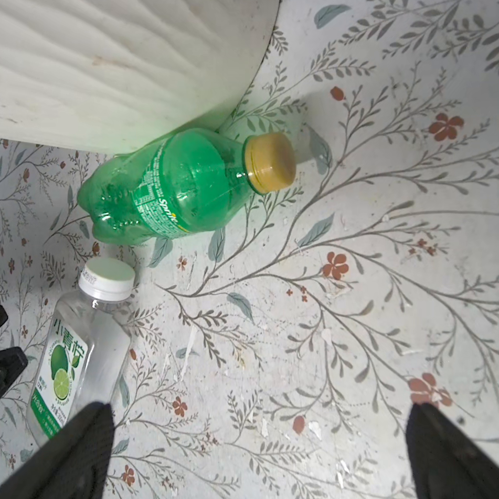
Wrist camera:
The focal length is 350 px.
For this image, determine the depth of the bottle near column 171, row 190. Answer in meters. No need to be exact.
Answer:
0.20 metres
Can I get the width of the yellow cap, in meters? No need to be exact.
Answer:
0.03 metres
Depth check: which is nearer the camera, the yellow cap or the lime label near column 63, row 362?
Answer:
The yellow cap
